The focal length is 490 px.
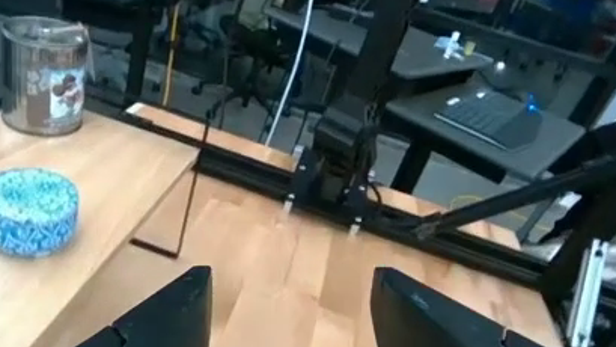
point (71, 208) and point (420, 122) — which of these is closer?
point (71, 208)

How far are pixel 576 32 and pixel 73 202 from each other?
154.06 inches

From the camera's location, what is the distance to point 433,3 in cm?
124.8

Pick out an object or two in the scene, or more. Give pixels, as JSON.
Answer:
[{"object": "glass cup", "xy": [45, 74]}]

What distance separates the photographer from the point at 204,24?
3.555m

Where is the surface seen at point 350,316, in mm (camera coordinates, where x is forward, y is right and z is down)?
(586, 49, 171)

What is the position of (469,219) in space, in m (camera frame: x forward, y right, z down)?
(0.747, 0.233, 0.069)

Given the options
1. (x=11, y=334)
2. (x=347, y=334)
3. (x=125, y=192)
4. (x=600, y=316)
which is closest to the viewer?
(x=11, y=334)

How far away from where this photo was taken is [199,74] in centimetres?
364.9

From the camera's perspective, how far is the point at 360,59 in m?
0.671

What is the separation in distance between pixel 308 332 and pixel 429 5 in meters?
0.959

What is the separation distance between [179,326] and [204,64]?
371.1 cm

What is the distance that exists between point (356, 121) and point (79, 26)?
0.380 metres

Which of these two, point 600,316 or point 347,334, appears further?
point 600,316

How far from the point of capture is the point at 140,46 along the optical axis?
217.1cm

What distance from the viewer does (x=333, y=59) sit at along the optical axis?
4.020 ft

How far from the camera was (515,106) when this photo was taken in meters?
1.439

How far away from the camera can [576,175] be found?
0.699m
